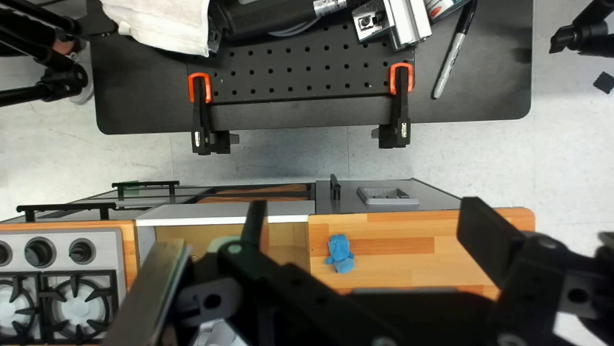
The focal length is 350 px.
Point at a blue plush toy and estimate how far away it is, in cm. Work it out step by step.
Location: (342, 257)
Edges: (339, 234), (339, 272)
Apparent span = 272 - 234 = 38 px
Actual span ≈ 6.2 cm
Depth = focal length * actual span / apparent span = 350 * 6.2 / 38 = 57.1 cm
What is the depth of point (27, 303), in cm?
67.2
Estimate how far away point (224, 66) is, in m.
0.587
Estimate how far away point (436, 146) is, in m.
1.180
